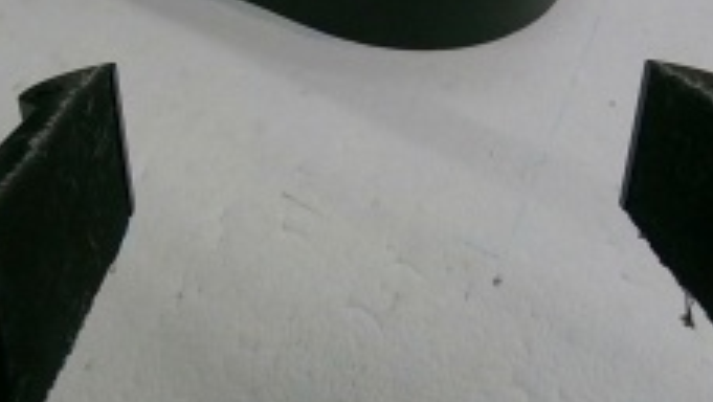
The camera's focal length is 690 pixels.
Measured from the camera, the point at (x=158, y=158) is 20.6 cm away.
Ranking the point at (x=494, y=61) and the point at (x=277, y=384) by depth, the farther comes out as the point at (x=494, y=61).
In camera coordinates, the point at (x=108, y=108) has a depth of 9.7 cm.
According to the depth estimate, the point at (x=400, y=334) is 18.3 cm from the camera.
